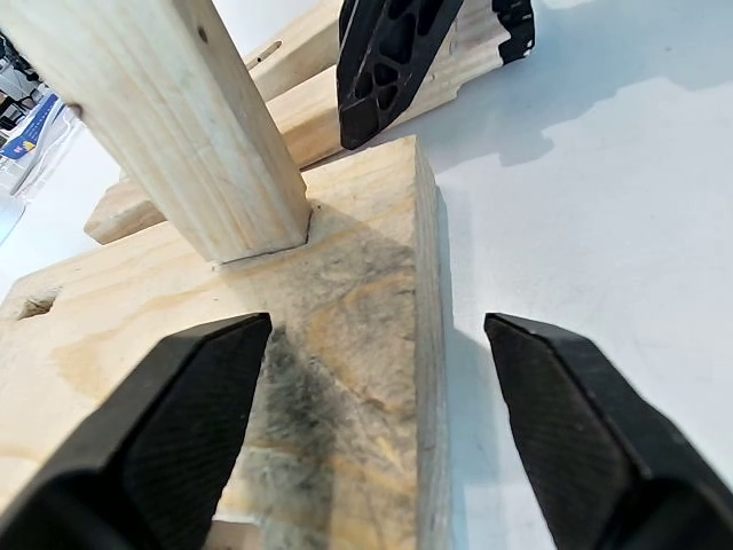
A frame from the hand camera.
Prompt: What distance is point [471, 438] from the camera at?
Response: About 10.1 cm from the camera.

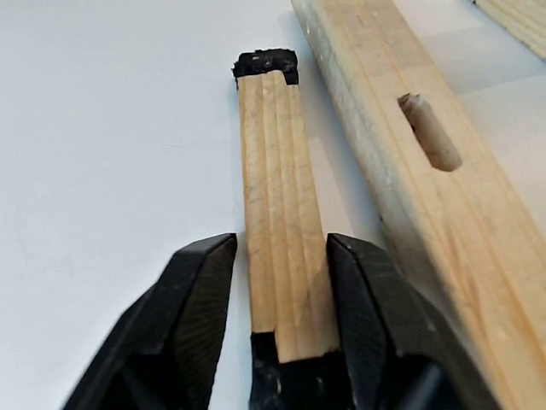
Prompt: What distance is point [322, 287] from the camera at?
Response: About 8.5 cm from the camera.

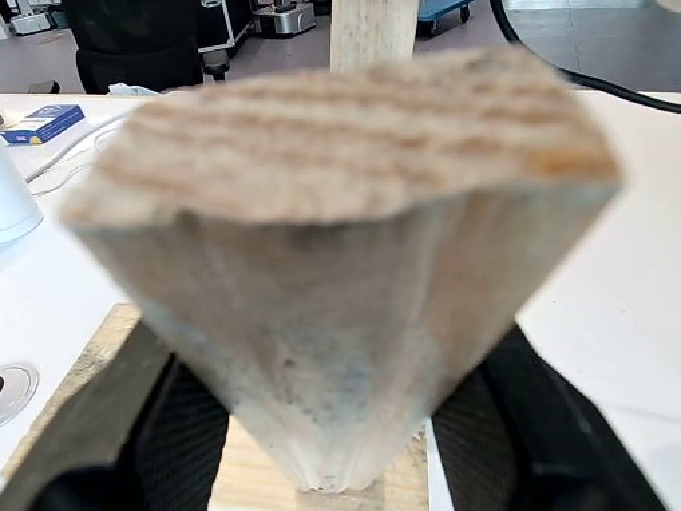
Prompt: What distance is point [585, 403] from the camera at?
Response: About 5.9 cm from the camera.

